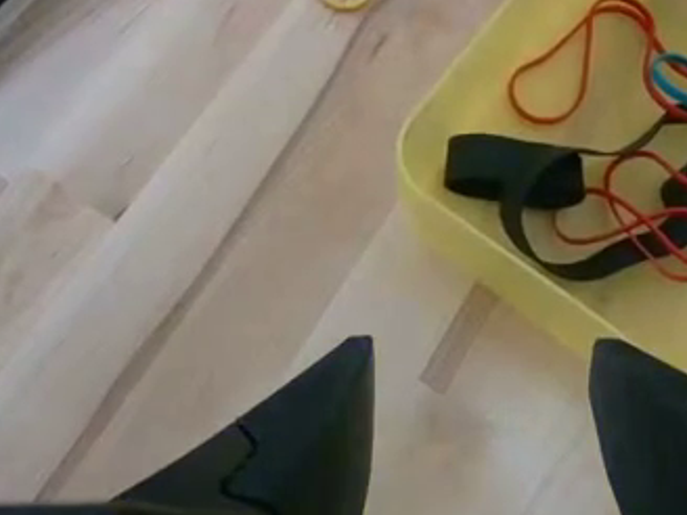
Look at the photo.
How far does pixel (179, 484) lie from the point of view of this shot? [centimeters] That's 6.3 centimeters.
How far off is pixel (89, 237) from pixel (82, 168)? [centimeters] 2.9 centimeters
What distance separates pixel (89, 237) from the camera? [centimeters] The camera is 27.4 centimeters from pixel (89, 237).
